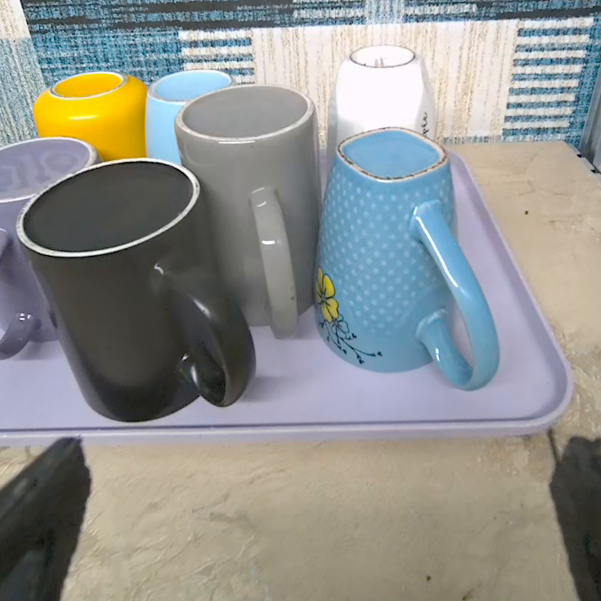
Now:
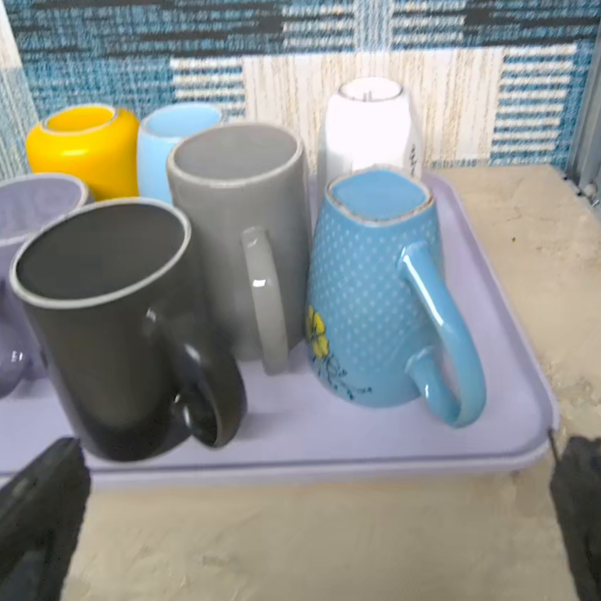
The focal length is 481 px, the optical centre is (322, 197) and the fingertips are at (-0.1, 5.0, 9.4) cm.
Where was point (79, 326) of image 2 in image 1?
[87, 283]
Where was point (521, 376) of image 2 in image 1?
[534, 344]
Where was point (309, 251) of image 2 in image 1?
[319, 214]
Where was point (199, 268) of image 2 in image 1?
[207, 229]
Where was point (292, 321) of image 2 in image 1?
[301, 285]
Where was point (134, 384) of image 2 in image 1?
[142, 343]
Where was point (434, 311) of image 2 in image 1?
[448, 272]
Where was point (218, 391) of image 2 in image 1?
[227, 348]
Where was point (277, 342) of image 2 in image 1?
[286, 304]
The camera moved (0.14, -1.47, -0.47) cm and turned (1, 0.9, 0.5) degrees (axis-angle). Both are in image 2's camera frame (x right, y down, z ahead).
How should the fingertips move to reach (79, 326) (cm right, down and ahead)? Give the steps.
Match in image 1: (87, 283)
Lens distortion: small, but non-square pixels can throw off triangulation
Depth ≈ 19.8 cm
Right of the camera ≈ -10.0 cm
Down from the camera ≈ 5.0 cm
Offset = (right, down, depth) − fingertips = (-10.0, 5.0, 19.8) − (-0.1, 5.0, 9.4) = (-9.9, 0.0, 10.4) cm
Is that point where the fingertips would close? no
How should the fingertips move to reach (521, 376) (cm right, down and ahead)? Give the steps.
Match in image 1: (534, 344)
Lens distortion: small, but non-square pixels can throw off triangulation
Depth ≈ 27.9 cm
Right of the camera ≈ 11.6 cm
Down from the camera ≈ 9.7 cm
Offset = (right, down, depth) − fingertips = (11.6, 9.7, 27.9) − (-0.1, 5.0, 9.4) = (11.7, 4.7, 18.5) cm
Is that point where the fingertips would close? no
